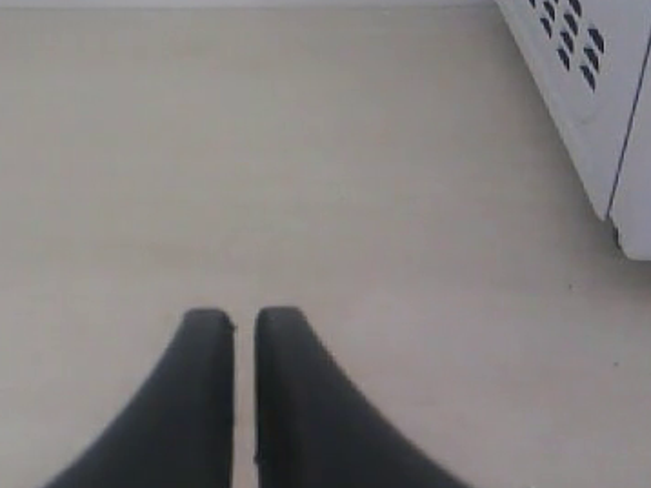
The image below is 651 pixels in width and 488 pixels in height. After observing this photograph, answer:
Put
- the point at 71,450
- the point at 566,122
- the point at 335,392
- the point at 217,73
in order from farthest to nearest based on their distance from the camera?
the point at 217,73 → the point at 566,122 → the point at 71,450 → the point at 335,392

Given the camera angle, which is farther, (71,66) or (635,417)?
(71,66)

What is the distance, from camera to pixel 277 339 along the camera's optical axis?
10.4cm

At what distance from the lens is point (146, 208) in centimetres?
44.7

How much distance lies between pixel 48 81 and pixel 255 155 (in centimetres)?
15.6

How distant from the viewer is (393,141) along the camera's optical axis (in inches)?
20.13

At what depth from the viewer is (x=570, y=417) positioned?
0.359 m

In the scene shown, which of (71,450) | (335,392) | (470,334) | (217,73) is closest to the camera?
(335,392)

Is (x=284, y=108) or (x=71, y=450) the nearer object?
(x=71, y=450)

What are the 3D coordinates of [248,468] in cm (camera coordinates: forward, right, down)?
(32.3, -2.8, 7.9)

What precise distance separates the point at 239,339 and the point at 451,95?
0.816 ft

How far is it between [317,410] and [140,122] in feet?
1.468

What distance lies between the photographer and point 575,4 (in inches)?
18.15

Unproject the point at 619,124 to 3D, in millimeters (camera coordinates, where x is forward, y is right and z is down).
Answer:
(406, 129, -53)

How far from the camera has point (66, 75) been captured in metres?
0.555

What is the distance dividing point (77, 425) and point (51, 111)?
0.241m

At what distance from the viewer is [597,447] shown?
1.144 feet

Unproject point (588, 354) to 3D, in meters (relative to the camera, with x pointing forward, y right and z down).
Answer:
(0.387, 0.107, 0.044)

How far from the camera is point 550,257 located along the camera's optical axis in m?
0.436

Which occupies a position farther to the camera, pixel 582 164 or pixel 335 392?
pixel 582 164

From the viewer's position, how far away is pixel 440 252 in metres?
0.434

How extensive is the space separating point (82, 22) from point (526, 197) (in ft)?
1.106

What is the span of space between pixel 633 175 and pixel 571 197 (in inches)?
3.39
